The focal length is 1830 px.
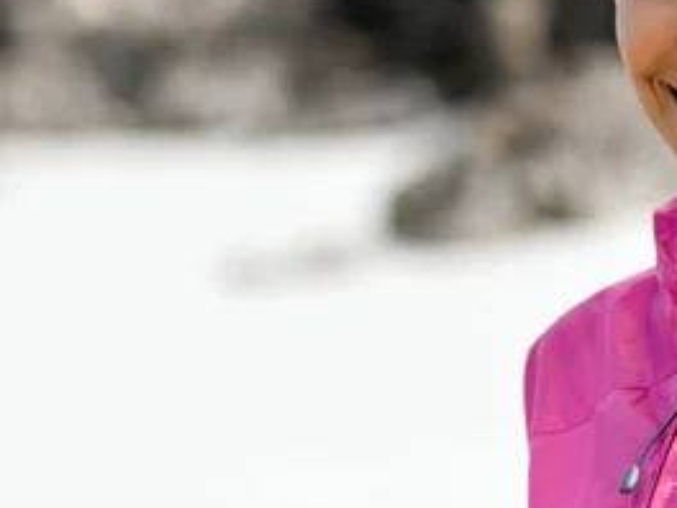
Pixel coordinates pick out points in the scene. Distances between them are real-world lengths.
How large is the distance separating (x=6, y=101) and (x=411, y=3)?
14.6ft

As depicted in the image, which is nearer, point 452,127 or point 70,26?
point 452,127

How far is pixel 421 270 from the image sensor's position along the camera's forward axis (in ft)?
29.3

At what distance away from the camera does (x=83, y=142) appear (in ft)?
58.9

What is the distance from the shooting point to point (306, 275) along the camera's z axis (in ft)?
30.3

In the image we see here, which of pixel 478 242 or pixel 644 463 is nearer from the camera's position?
pixel 644 463

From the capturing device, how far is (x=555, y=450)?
5.08 ft

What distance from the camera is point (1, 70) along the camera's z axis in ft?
69.3

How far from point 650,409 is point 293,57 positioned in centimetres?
1851

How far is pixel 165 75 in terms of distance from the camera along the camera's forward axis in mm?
20561

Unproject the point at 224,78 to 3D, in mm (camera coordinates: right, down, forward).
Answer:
(-1215, -1874, 19614)

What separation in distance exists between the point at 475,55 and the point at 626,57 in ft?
53.7

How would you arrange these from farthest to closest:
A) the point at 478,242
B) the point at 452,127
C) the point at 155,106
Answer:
the point at 155,106 > the point at 452,127 > the point at 478,242

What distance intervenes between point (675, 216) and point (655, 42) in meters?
0.21

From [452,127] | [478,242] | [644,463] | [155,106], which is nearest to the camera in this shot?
[644,463]

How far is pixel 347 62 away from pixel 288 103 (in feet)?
3.84

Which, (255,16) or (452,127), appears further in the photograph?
(255,16)

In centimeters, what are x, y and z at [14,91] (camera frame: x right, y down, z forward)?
(-351, -176, 1999)

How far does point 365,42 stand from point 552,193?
10242mm

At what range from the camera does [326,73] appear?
19.2 metres

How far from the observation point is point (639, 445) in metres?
1.42

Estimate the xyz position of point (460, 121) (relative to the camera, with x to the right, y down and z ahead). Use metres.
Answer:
(1.06, -1.15, 15.94)

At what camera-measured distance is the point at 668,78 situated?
139 centimetres
